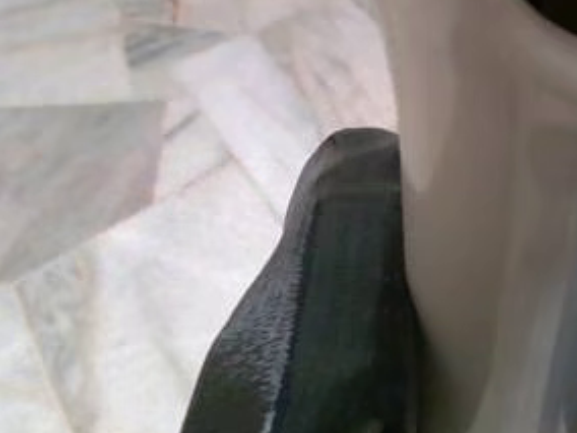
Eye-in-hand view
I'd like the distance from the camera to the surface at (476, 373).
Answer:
~0.068 m.
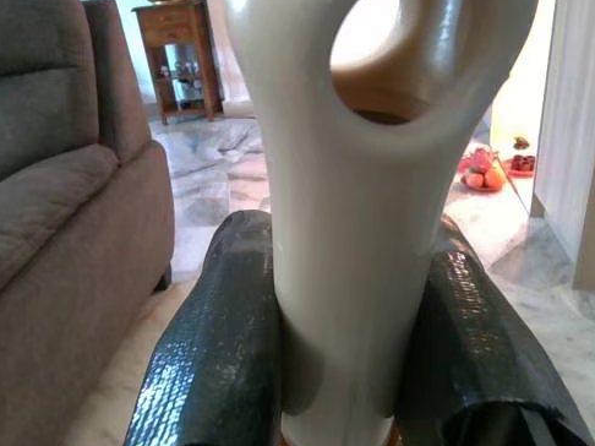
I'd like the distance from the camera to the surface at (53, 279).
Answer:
~0.918 m.
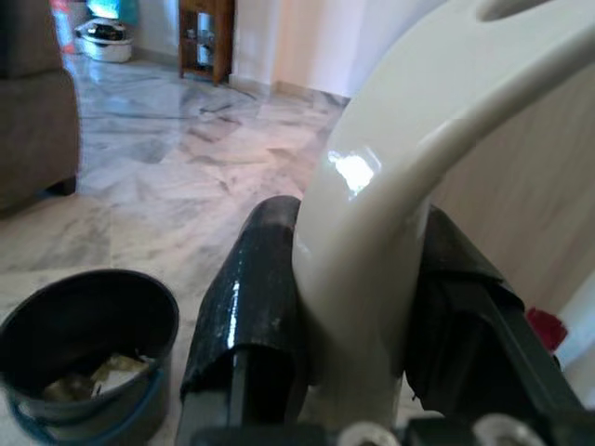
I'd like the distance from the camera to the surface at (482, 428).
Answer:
~0.080 m.
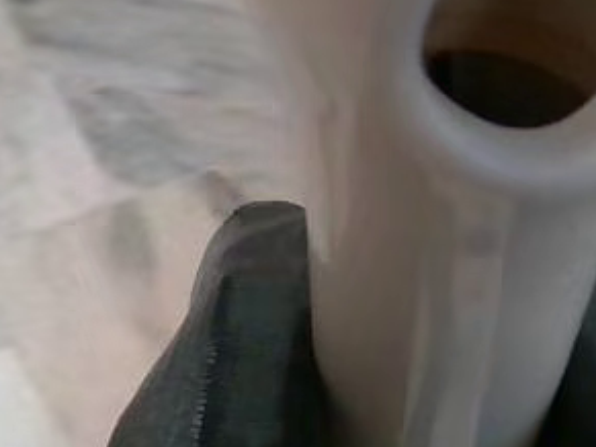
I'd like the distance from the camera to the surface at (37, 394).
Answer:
~0.946 m.
